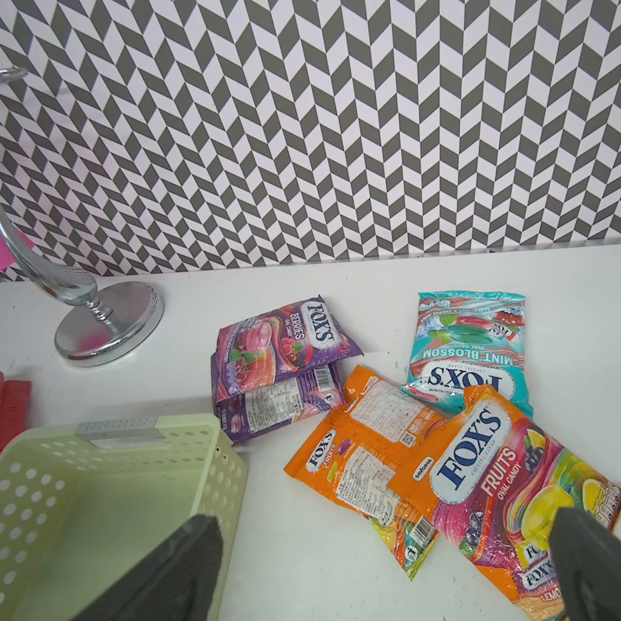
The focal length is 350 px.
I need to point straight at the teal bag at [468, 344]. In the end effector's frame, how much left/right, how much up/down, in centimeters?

12.0 cm right, then 10.8 cm down.

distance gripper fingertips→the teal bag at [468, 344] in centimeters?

Approximately 32.7 cm.

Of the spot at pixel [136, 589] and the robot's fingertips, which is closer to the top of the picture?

The robot's fingertips.

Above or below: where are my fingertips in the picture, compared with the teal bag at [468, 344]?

Below.

